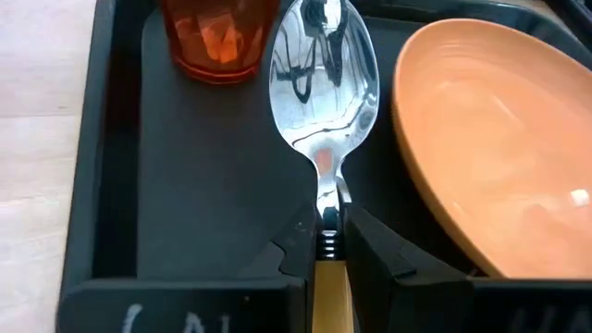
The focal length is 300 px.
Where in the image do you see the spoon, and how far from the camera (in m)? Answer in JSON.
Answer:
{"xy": [324, 74], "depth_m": 0.121}

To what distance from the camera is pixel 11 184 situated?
0.14 m

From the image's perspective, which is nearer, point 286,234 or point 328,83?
point 286,234

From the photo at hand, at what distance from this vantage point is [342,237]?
95 millimetres

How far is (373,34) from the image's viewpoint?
0.27m

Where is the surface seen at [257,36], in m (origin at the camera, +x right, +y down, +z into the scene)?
(-0.026, -0.084, 0.189)

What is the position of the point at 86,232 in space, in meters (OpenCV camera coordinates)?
(-0.092, 0.027, 0.128)

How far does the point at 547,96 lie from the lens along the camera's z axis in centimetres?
27.0

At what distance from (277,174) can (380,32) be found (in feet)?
0.60

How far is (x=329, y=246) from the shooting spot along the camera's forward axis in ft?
0.31

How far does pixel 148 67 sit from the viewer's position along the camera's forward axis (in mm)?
195

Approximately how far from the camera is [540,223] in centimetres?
21.0

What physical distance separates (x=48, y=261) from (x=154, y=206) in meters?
0.05

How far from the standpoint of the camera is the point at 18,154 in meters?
0.15

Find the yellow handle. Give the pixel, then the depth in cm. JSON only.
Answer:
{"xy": [331, 298], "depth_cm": 9.5}

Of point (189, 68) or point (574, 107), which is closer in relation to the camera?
point (189, 68)

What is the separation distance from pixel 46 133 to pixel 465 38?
1.083 feet

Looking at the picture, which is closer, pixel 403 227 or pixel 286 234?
pixel 286 234

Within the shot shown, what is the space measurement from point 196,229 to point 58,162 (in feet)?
0.26
